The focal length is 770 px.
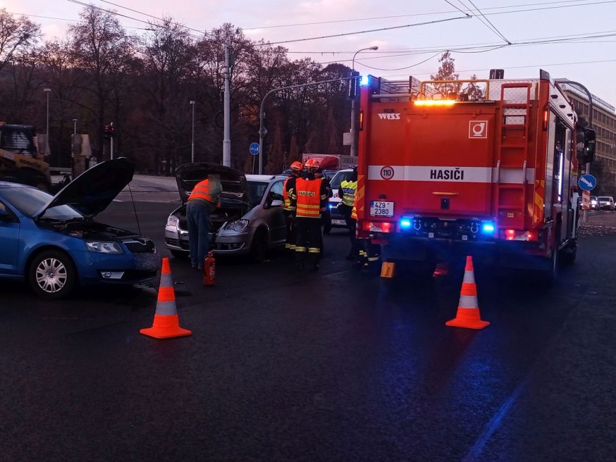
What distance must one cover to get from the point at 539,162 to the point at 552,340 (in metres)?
3.57

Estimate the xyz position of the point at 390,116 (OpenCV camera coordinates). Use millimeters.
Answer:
(1252, -1761, 11928)

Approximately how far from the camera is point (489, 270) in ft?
47.4

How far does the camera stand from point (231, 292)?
10.7 metres

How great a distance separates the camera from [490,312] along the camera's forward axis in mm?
9974

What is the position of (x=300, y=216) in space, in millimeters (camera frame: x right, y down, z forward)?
(-131, -248, 13079)

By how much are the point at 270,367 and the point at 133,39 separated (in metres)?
68.2

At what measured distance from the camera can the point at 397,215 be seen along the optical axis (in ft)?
39.0

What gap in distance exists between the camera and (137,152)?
78.1 metres

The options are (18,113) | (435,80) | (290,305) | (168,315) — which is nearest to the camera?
(168,315)

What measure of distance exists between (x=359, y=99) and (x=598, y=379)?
6.74 m

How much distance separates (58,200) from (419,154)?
209 inches

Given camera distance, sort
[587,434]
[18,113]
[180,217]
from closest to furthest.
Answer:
[587,434]
[180,217]
[18,113]

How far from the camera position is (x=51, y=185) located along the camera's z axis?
26123 mm

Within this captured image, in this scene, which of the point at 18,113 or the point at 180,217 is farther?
the point at 18,113

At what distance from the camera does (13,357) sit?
653cm

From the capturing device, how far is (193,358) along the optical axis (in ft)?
22.2

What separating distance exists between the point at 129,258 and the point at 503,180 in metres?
5.40

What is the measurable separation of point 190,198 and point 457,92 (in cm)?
444

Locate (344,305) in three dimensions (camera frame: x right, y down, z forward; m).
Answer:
(0.46, 0.95, 10.04)

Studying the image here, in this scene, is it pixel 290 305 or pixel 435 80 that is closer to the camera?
pixel 290 305

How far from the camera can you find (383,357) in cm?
716
